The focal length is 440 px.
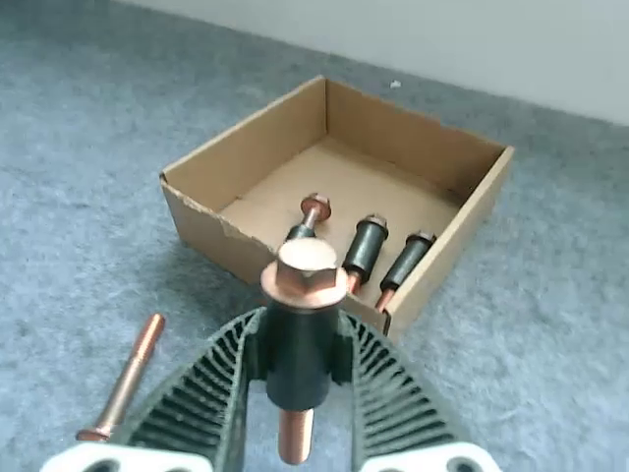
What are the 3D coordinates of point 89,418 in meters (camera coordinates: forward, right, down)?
(0.205, -0.109, 0.084)

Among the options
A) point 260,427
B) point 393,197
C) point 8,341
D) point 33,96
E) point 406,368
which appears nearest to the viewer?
point 406,368

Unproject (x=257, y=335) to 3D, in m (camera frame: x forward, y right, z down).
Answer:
(0.110, -0.017, 0.025)

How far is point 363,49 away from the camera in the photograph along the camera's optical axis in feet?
1.500

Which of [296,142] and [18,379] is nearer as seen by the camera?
[18,379]

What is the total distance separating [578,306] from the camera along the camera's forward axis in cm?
25.4

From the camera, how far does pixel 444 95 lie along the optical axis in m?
0.418

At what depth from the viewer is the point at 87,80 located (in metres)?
0.432

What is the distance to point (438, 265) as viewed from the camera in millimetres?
228

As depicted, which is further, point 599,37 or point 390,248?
point 599,37

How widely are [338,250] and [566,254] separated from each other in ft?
0.474

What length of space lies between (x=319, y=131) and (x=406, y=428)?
0.298 metres

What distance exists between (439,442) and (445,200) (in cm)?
25.2

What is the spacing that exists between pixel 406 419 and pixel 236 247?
0.167m

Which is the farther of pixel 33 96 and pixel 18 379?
pixel 33 96

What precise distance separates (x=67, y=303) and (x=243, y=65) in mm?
306

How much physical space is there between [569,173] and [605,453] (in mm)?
211

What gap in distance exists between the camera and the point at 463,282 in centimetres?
26.5

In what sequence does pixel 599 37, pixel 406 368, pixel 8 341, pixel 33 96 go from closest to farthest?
pixel 406 368
pixel 8 341
pixel 599 37
pixel 33 96

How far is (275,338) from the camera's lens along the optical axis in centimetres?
10.8

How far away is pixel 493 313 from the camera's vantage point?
25.0cm

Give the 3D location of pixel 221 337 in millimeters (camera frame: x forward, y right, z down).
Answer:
(106, -25, 24)

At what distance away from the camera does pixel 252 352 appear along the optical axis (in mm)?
109
